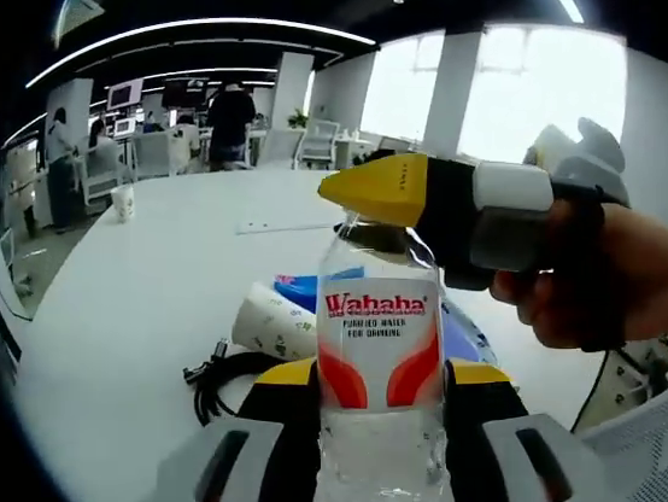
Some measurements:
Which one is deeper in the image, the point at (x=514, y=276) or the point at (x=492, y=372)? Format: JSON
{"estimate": "point at (x=514, y=276)"}
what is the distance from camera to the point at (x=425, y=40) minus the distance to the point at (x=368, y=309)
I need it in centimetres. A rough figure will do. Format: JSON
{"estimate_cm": 253}
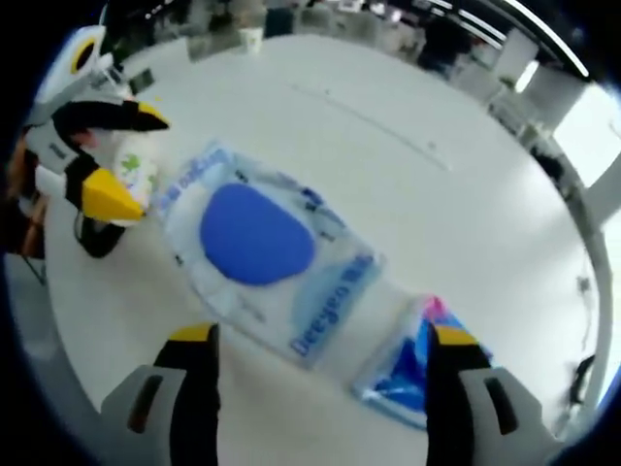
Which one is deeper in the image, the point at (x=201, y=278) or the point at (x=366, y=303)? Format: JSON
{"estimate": "point at (x=366, y=303)"}
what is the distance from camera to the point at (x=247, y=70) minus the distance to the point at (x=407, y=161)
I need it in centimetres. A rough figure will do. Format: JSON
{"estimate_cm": 9}
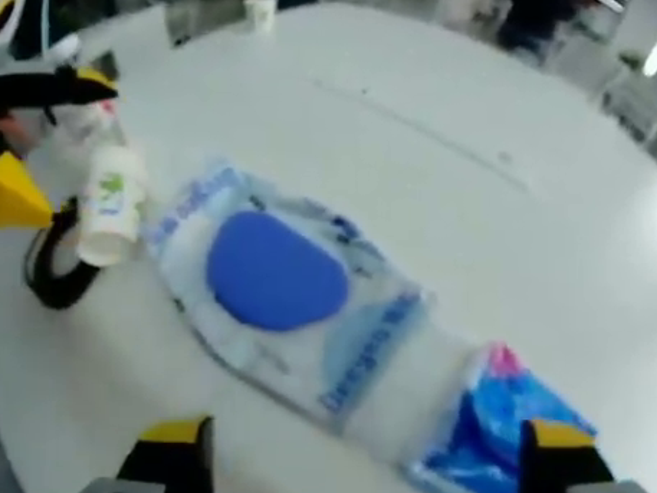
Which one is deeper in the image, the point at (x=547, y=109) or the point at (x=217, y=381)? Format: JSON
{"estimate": "point at (x=547, y=109)"}
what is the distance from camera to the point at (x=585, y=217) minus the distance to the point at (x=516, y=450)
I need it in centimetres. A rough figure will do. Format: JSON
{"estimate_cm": 15}
